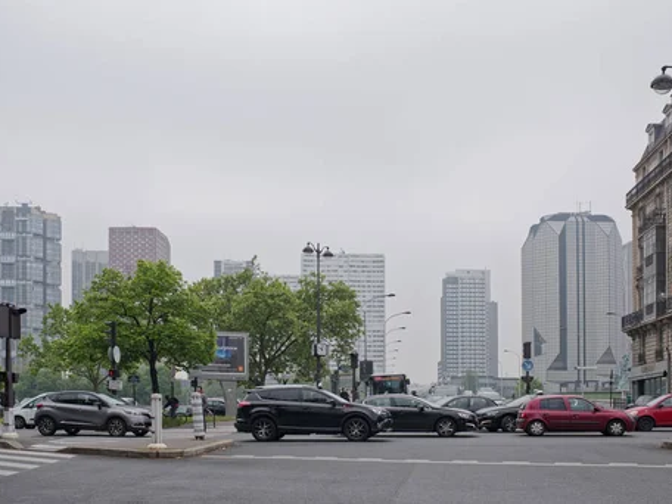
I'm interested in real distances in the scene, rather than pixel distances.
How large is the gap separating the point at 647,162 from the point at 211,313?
34.1m

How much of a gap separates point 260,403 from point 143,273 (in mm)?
24141

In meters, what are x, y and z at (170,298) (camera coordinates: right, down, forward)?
(-8.48, 2.37, 51.41)

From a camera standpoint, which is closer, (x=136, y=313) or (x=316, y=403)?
(x=316, y=403)

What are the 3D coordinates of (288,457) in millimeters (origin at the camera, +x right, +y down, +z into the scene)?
(-1012, 4339, 21277)

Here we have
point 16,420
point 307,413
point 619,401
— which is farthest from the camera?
point 619,401

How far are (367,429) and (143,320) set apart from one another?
1028 inches

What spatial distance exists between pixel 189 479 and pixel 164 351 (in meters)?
35.4

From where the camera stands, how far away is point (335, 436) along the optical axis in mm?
31558

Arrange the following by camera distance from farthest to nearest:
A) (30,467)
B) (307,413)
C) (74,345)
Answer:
1. (74,345)
2. (307,413)
3. (30,467)

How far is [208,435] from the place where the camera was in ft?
104

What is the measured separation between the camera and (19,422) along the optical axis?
1585 inches

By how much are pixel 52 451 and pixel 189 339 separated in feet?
93.2

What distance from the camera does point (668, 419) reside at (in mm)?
36786

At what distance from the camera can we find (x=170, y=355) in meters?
50.8

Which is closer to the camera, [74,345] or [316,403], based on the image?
[316,403]

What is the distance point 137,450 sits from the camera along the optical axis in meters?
20.8

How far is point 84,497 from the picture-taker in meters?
13.1

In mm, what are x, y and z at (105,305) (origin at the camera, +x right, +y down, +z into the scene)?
(-11643, 2715, 50633)

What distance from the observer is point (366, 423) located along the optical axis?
28.1 meters

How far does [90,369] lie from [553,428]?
41793 millimetres

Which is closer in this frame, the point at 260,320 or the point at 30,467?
the point at 30,467

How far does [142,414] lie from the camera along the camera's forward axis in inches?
1227
